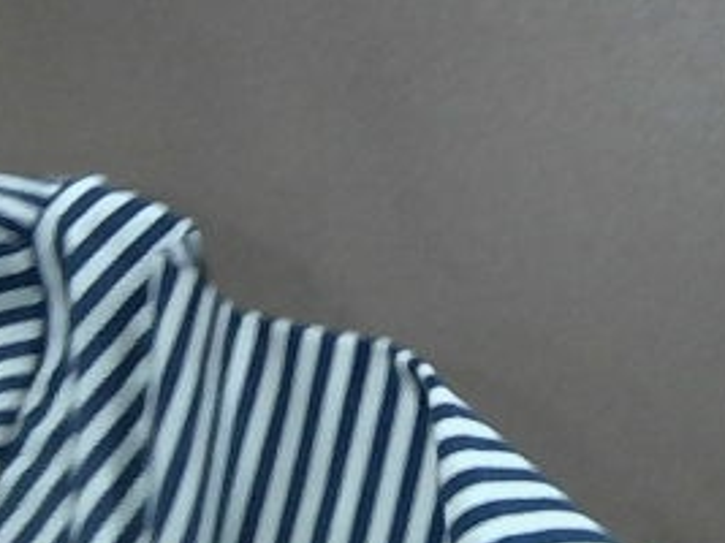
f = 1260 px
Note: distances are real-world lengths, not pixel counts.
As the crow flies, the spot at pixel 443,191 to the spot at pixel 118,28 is 74 mm.
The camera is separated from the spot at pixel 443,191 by 221 mm.
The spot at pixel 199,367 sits 214 mm from the camera.
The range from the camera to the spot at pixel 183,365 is 214 mm.
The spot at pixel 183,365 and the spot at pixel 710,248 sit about 91 mm from each other.
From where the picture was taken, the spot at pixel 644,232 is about 211 mm away.
